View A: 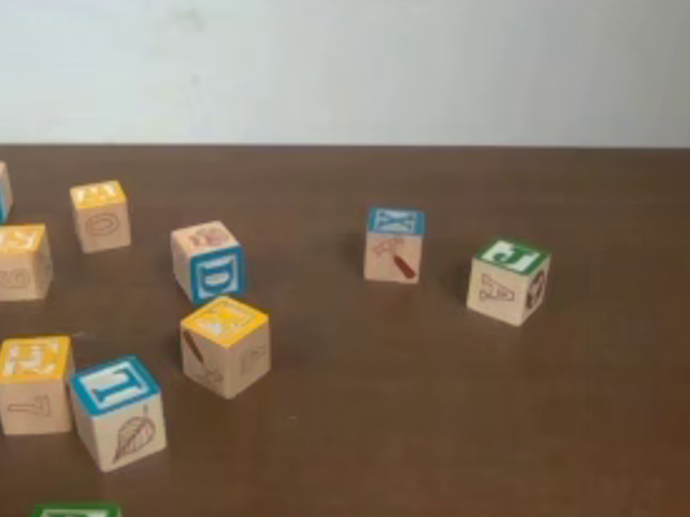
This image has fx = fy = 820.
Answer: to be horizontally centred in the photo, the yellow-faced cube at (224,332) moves right.
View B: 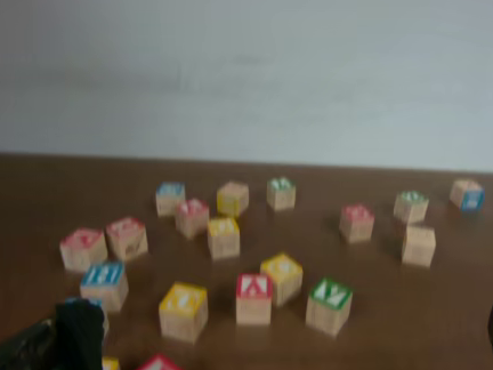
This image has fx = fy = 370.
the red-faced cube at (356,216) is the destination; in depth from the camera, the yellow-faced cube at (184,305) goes farther
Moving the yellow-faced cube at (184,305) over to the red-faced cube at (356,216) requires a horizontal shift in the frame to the right.
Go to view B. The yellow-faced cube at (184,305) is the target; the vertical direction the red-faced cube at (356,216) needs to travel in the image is down.
